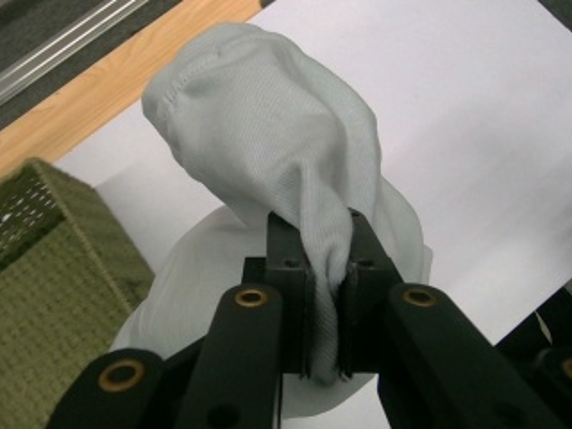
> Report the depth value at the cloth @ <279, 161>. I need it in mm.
approx. 95 mm
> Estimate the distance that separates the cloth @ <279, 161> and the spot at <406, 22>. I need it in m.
approx. 0.501 m
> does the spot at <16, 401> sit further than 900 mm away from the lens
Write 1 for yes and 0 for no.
0
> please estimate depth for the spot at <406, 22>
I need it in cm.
approx. 50.7 cm
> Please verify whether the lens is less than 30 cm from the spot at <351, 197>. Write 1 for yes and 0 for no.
1
